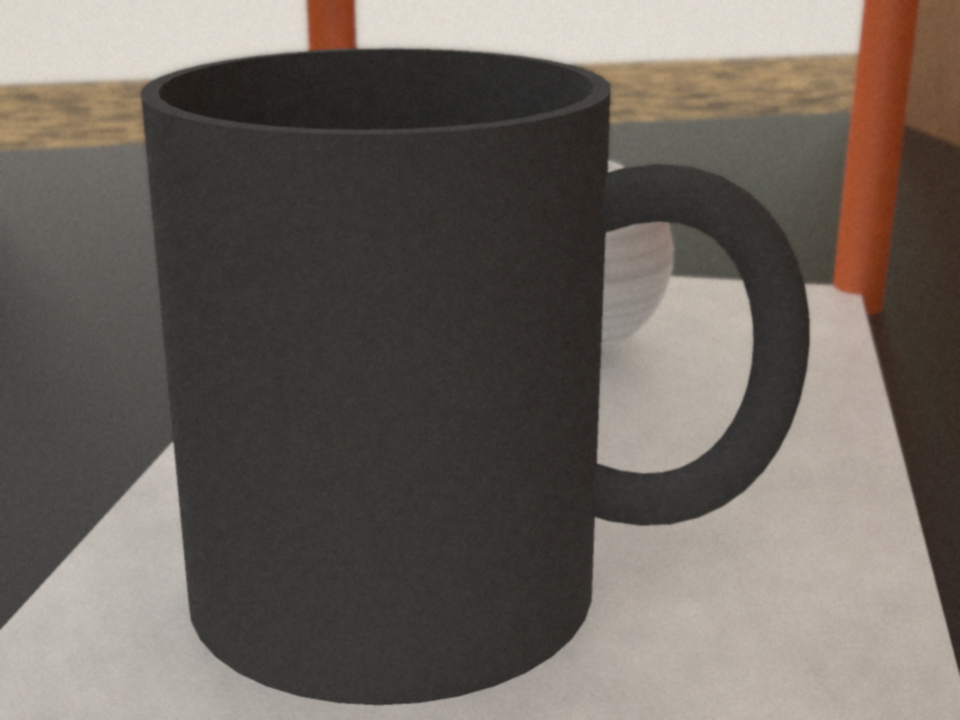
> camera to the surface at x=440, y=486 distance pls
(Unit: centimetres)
The surface at x=440, y=486 sits about 21.6 cm away.
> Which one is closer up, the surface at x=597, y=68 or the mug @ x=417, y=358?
It looks like the mug @ x=417, y=358 is nearer.
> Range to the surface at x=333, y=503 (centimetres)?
About 21.6 cm.
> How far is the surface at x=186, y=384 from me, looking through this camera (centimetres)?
22.5 cm from the camera.
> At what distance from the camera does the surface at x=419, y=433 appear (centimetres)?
It's roughly 21.2 cm from the lens.
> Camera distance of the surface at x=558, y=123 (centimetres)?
I'd say 20.6 cm.
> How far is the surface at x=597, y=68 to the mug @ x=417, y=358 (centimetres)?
I'd say 497.7 cm.
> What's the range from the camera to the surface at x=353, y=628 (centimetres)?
Roughly 22.5 cm.
